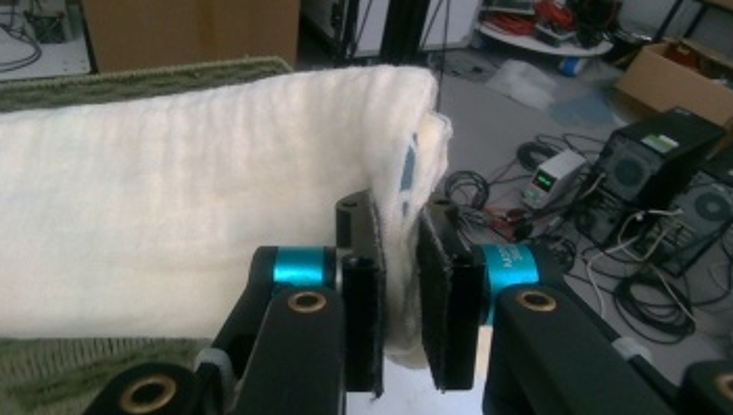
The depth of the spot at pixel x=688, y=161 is 1.36 metres.
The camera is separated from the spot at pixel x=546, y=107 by 2.24 metres.
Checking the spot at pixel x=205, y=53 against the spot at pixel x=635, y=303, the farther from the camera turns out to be the spot at pixel x=205, y=53.
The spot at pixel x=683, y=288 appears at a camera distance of 1.43 metres.
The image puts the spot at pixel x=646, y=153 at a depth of 1.30 metres.
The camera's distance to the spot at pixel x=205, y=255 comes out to 0.15 metres.
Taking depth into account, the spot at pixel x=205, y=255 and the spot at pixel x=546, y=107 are 2.34 metres apart.
